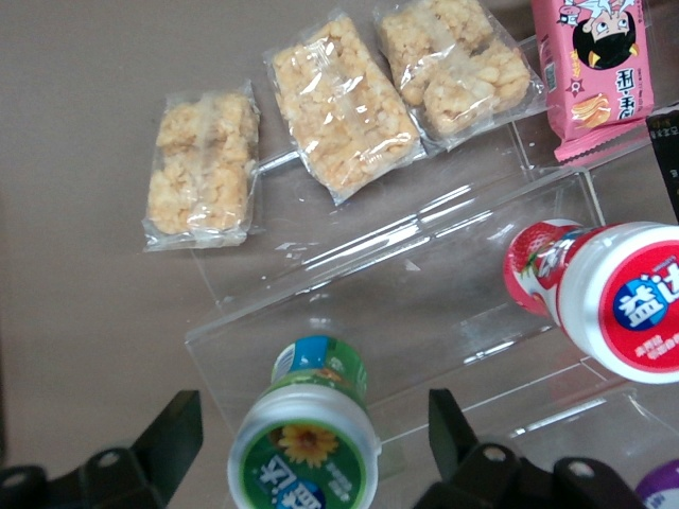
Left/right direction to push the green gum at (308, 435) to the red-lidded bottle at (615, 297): right.
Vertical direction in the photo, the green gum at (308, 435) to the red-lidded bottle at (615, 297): up.
